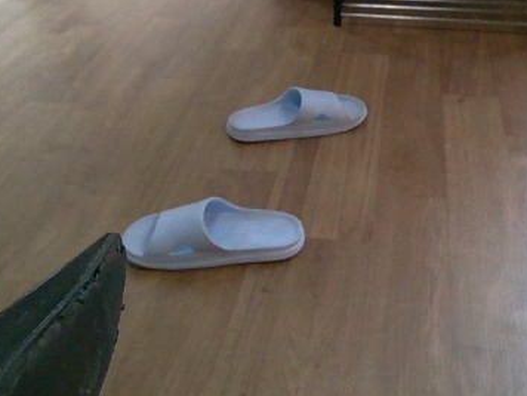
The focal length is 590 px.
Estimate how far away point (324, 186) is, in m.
0.904
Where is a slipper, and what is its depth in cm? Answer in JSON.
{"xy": [205, 233], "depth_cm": 73.7}
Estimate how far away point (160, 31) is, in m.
1.381
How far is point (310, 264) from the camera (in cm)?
77.1
